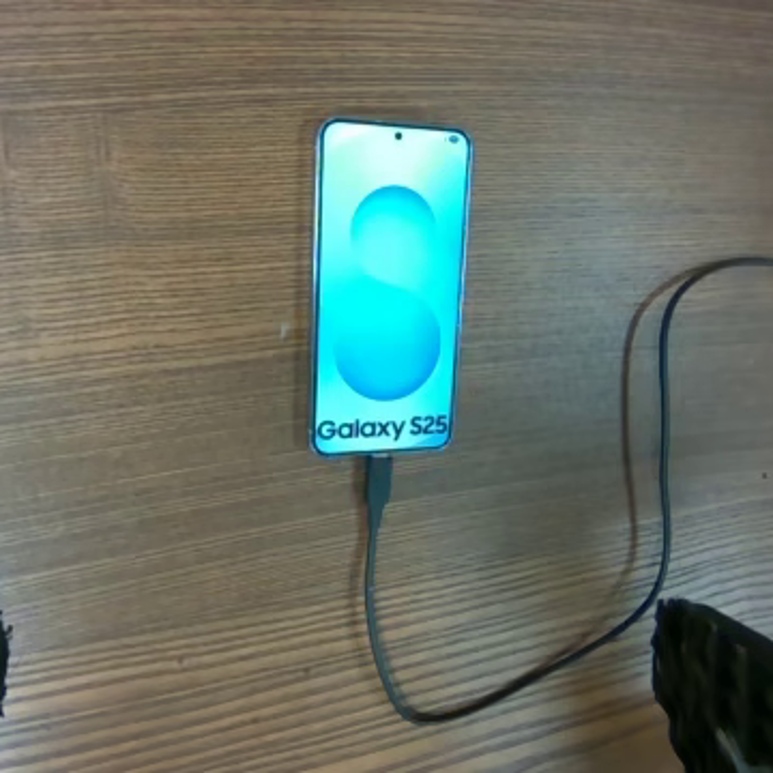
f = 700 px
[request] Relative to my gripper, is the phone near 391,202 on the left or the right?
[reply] right
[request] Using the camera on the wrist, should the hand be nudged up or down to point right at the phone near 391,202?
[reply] up
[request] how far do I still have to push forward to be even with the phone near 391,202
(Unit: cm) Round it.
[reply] 24 centimetres
